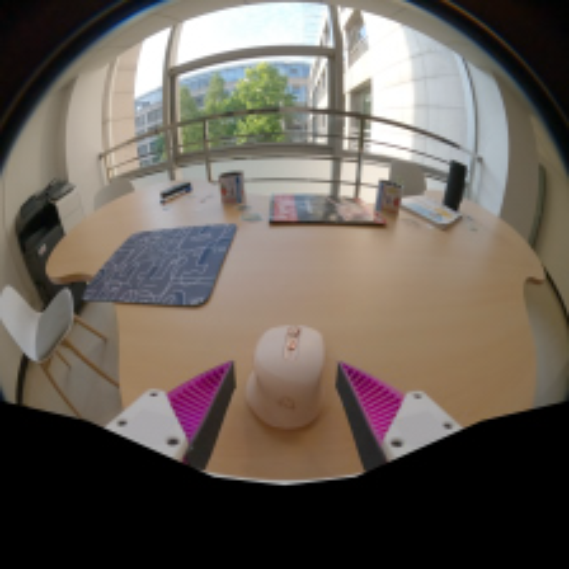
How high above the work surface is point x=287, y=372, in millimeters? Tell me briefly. Relative to the work surface, the height of point x=287, y=372 is 41 mm.
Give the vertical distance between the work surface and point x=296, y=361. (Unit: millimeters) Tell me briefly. Relative to the work surface, the height of point x=296, y=361 is 40 mm.
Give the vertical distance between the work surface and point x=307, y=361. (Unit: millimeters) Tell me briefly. Relative to the work surface, the height of point x=307, y=361 is 37 mm.
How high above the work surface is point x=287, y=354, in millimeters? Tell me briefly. Relative to the work surface, the height of point x=287, y=354 is 39 mm.
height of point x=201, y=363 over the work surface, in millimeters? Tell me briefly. Measured up from the work surface, point x=201, y=363 is at 0 mm.
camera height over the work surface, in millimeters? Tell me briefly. The lens's height over the work surface is 207 mm.
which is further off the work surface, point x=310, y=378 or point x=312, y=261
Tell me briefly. The one that's higher is point x=310, y=378.
